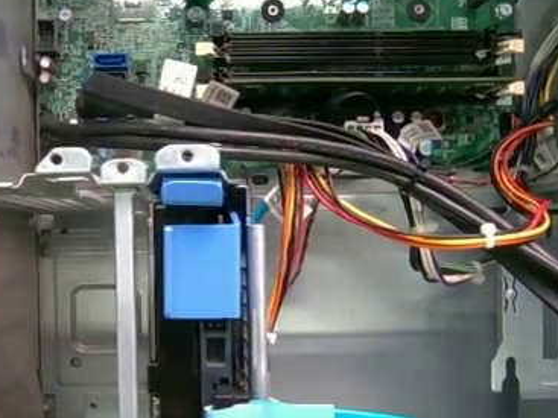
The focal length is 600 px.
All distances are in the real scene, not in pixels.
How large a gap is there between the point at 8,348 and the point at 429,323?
0.219 meters

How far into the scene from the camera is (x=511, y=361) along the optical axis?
0.285m

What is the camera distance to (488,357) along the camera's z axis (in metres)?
0.340

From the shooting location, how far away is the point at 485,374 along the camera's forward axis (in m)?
0.339

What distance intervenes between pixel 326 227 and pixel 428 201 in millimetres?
83

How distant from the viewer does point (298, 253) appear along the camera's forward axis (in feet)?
1.049

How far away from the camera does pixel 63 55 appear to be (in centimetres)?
30.2

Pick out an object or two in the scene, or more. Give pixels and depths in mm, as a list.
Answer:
- drive cage (69,339): 306 mm

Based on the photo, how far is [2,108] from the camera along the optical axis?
24.8 centimetres

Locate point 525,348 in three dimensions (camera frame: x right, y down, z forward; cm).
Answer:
(11.0, 6.3, 28.2)

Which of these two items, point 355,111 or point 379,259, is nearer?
point 355,111

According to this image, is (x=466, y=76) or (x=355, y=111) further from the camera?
(x=466, y=76)

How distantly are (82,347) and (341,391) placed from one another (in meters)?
0.142

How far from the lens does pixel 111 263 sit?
0.312 m

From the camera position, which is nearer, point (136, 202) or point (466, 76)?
point (136, 202)

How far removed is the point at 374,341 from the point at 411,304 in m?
0.028

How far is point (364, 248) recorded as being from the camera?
33.6 centimetres

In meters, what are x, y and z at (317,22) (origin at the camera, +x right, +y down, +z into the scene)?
(0.018, -0.095, 0.321)
